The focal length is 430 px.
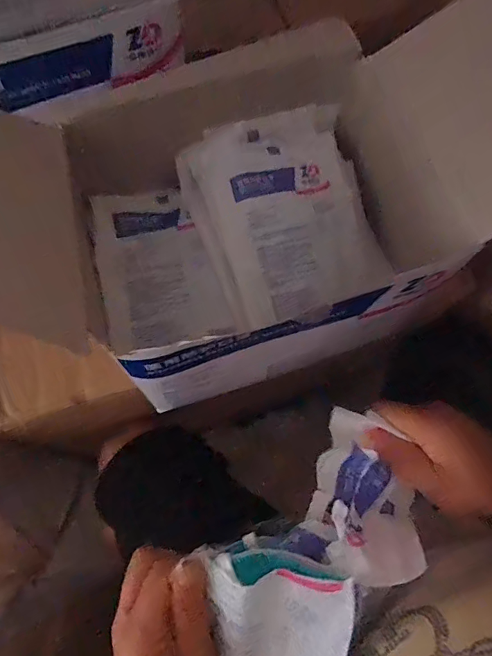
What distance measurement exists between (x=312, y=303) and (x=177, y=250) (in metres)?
0.13

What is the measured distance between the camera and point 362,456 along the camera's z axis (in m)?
0.29

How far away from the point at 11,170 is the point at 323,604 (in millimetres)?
650

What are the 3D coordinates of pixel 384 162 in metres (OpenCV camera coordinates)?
(0.127, -0.152, 0.393)

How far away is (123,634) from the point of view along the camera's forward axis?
253 millimetres

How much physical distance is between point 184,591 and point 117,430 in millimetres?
298

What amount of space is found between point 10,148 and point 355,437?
0.61 metres

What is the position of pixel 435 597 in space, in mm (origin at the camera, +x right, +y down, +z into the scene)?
(111, 158, 252)

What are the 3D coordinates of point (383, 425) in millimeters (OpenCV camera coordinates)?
(91, 64, 283)

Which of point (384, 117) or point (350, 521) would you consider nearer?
point (350, 521)

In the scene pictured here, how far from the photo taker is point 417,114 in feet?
1.17

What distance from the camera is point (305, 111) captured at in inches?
15.43

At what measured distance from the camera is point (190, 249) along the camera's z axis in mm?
377

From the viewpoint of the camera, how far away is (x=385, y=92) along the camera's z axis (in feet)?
1.19

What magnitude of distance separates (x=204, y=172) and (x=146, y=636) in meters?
0.35

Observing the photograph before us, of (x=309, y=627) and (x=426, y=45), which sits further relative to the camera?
(x=426, y=45)

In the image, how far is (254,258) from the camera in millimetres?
362

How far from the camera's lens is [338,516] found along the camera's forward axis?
27.7cm

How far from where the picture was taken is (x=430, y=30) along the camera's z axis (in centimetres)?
32.0

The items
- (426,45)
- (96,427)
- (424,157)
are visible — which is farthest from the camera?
(96,427)

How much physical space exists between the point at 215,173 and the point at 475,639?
36.9 cm

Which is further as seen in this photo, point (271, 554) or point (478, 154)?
point (478, 154)

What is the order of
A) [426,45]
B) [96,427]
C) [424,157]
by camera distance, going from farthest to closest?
[96,427], [424,157], [426,45]
